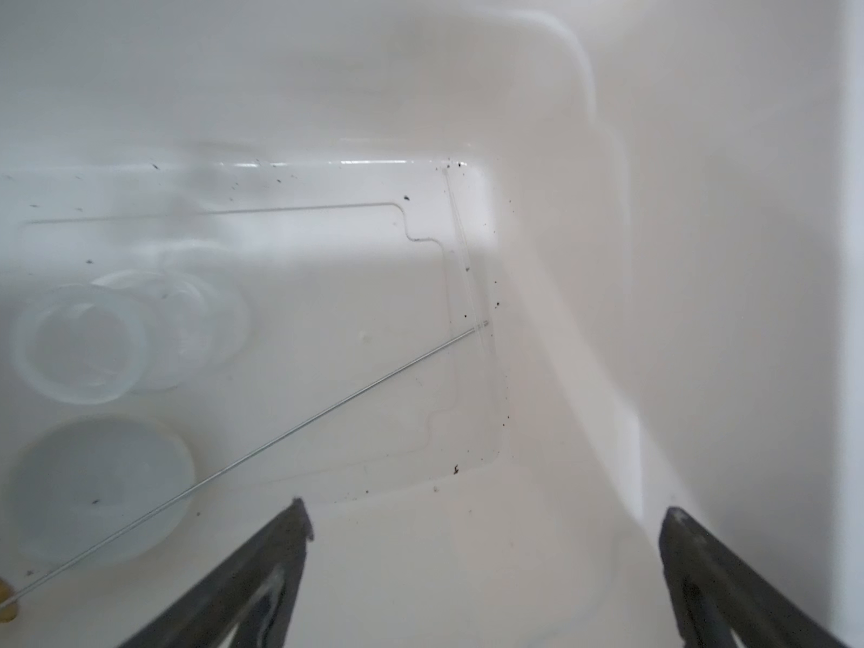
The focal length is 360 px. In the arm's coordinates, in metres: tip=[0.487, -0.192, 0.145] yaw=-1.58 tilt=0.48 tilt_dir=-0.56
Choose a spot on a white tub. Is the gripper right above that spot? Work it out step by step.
White tub: at (198, 160)
Where the gripper would land: (421, 400)
Gap right in the image ≈ -0.107 m
Gap up in the image ≈ 0.121 m
Image right, in the arm's axes = (cos(yaw), sin(yaw)) = (cos(-1.58), sin(-1.58)) = (-0.009, -1.000)
Image up, in the arm's axes = (-sin(yaw), cos(yaw)) = (1.000, -0.009)
Move = gap right * image right + gap up * image up = -0.107 * (-0.009, -1.000) + 0.121 * (1.000, -0.009) = (0.122, 0.106) m
New position = tip + move = (0.487, -0.192) + (0.122, 0.106) = (0.609, -0.086) m
Length of the move = sqrt(0.122^2 + 0.106^2) = 0.162 m
Lined up (within 0.02 m)? 0.162 >= 0.02, so no
